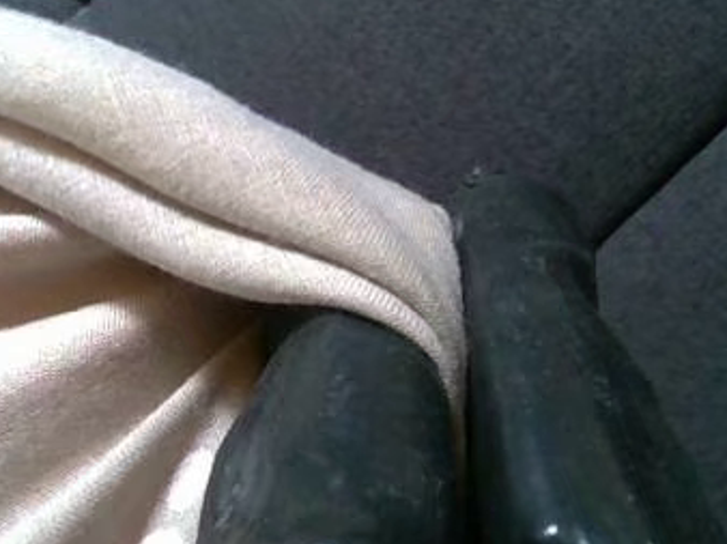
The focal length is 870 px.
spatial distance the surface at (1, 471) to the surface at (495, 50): 9.8 in
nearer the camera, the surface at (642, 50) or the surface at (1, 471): the surface at (1, 471)
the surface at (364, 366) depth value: 2.5 in
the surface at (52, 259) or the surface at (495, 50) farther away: the surface at (495, 50)
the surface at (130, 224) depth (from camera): 2.8 in
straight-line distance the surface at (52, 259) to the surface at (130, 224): 0.5 in
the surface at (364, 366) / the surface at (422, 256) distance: 0.5 in
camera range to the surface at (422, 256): 2.8 in
